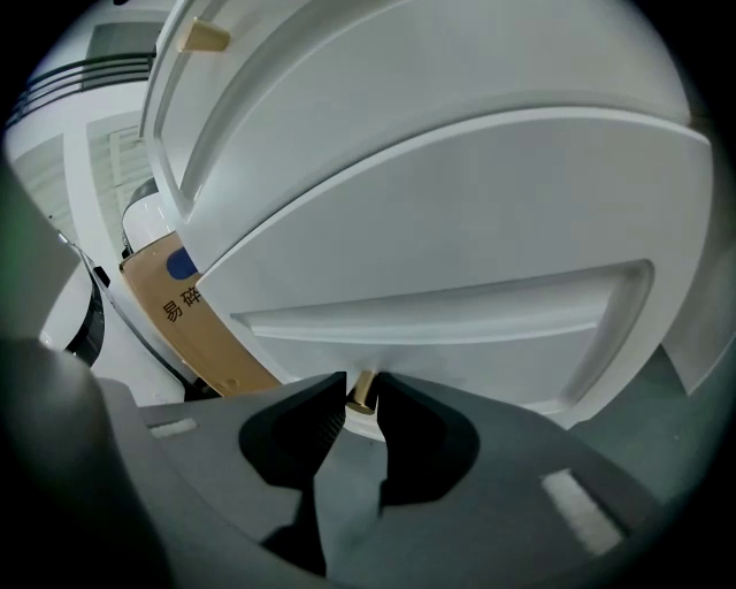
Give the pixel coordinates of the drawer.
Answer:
[460, 220]

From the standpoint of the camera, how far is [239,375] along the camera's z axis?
0.365 metres

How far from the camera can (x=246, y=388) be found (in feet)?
1.209
